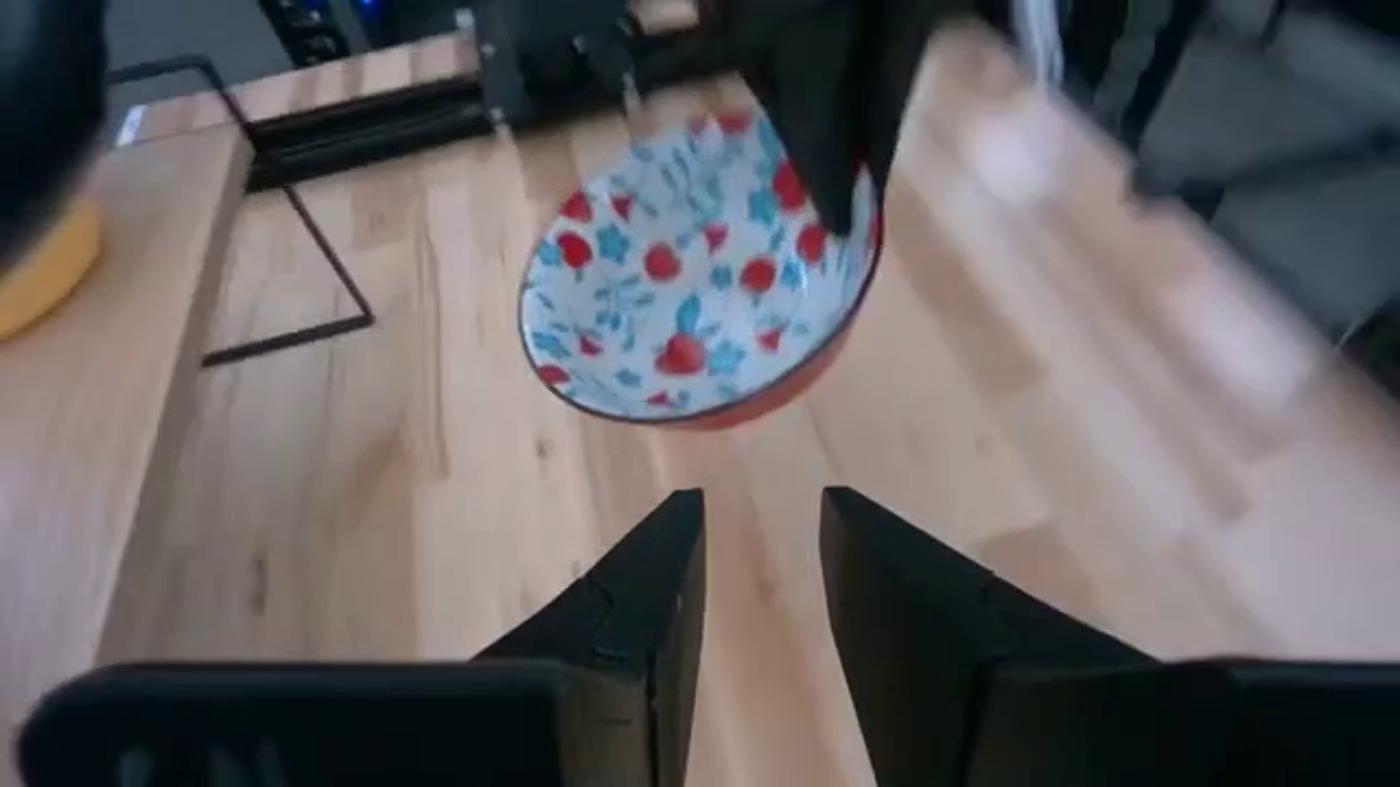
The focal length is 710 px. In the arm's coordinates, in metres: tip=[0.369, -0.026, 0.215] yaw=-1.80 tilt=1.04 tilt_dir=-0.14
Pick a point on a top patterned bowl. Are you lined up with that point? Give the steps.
Top patterned bowl: pixel (692, 291)
Spot straight below the gripper: below the picture
Gap right in the picture ~ -0.028 m
Gap up in the picture ~ 0.147 m
Picture right, in the arm's axes = (cos(yaw), sin(yaw)) = (cos(-1.80), sin(-1.80)) = (-0.227, -0.974)
Picture up, in the arm's axes = (-sin(yaw), cos(yaw)) = (0.974, -0.227)
Move = gap right * picture right + gap up * picture up = -0.028 * (-0.227, -0.974) + 0.147 * (0.974, -0.227) = (0.150, -0.006) m
New position = tip + move = (0.369, -0.026) + (0.150, -0.006) = (0.519, -0.032) m
Length of the move = sqrt(0.150**2 + (-0.006)**2) = 0.150 m
Lined up (within 0.02 m)? 0.150 >= 0.02, so no
